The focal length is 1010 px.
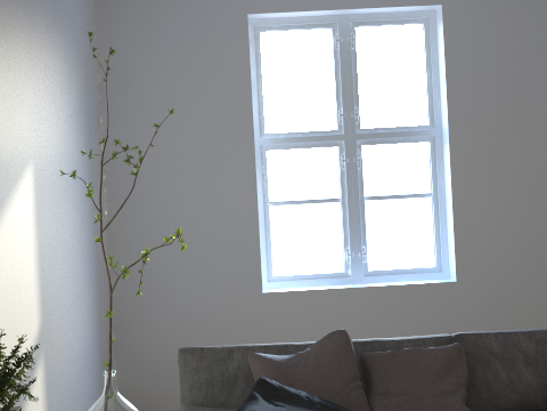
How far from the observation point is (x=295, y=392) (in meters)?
3.58

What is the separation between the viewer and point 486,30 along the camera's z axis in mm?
6237

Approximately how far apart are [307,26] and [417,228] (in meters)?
1.47

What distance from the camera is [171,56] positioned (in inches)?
243

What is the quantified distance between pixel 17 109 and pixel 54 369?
1147mm

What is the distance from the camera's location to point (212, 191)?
620 cm

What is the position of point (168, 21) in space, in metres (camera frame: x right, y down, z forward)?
(-0.65, -1.13, 6.16)

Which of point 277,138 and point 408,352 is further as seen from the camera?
point 277,138

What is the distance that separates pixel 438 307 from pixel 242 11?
218cm

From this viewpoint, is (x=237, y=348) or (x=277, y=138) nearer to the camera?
(x=237, y=348)

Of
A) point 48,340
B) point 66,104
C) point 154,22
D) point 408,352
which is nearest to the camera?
point 408,352

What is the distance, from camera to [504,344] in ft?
13.1

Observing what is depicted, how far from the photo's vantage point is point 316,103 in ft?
21.2

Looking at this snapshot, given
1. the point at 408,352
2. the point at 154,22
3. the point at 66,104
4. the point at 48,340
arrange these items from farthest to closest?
1. the point at 154,22
2. the point at 66,104
3. the point at 48,340
4. the point at 408,352

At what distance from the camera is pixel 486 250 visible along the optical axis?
6267 millimetres

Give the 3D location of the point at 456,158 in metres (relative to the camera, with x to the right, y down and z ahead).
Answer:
(1.13, -0.29, 6.25)

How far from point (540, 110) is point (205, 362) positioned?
128 inches

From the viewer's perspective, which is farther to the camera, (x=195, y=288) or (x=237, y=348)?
(x=195, y=288)

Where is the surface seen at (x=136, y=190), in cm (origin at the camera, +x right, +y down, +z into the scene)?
(-84, -9, 618)

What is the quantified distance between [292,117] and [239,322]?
134cm

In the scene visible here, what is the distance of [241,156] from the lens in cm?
620

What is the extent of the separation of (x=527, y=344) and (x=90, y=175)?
269 centimetres

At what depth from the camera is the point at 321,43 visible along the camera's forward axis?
21.2 ft
